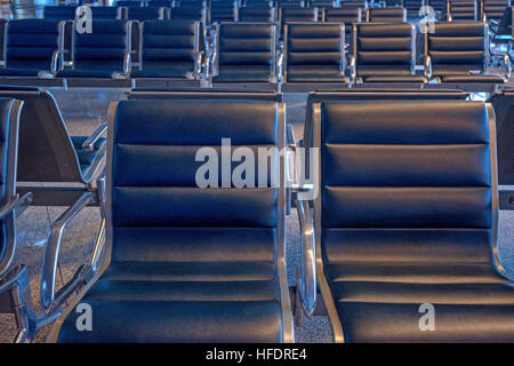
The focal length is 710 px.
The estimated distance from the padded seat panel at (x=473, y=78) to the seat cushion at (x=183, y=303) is 3.40 m.
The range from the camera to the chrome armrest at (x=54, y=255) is 1.87 m.
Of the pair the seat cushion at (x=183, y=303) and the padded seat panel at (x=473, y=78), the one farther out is the padded seat panel.
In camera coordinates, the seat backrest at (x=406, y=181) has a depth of 1.99 m.
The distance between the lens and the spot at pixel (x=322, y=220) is 2.00 m.
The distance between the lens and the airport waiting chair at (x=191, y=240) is 2.00 m.
